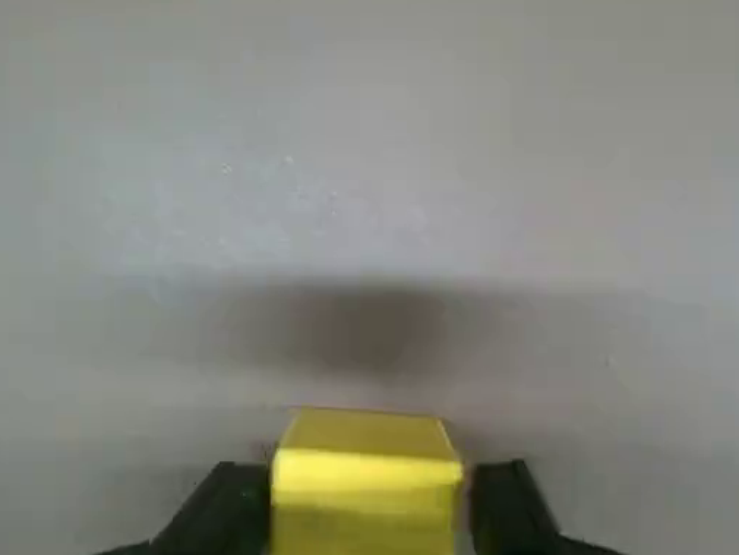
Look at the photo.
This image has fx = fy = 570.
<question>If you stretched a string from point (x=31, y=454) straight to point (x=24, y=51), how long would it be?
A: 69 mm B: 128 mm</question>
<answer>B</answer>
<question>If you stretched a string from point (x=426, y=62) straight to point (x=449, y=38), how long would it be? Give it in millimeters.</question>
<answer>11 mm.</answer>
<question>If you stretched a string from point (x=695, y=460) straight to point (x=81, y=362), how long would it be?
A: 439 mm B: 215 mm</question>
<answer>B</answer>
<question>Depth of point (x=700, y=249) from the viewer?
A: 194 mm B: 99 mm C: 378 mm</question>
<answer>A</answer>
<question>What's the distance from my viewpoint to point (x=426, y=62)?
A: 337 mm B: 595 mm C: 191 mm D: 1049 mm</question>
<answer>C</answer>
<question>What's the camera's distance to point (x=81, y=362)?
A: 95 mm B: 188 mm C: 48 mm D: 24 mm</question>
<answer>B</answer>
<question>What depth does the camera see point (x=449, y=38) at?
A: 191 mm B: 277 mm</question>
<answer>A</answer>
